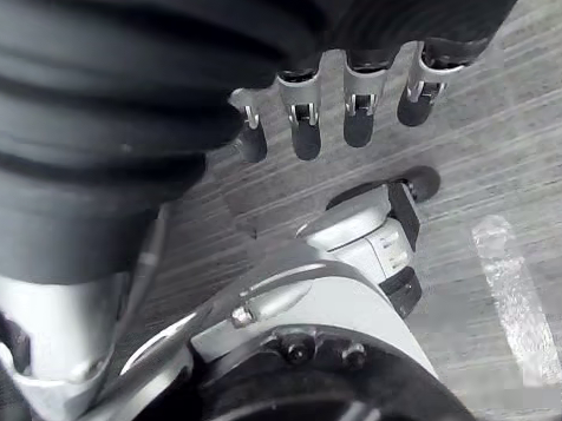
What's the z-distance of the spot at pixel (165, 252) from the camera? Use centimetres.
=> 73.8 centimetres or so.
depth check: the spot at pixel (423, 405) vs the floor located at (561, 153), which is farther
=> Looks like the floor located at (561, 153).
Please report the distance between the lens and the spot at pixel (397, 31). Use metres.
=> Close to 0.090 metres.
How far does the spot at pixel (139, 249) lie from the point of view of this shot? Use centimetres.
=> Somewhere near 6.6 centimetres.
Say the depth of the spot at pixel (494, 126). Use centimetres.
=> The spot at pixel (494, 126) sits about 51.6 centimetres away.
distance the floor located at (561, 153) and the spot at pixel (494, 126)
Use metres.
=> Roughly 0.091 metres.
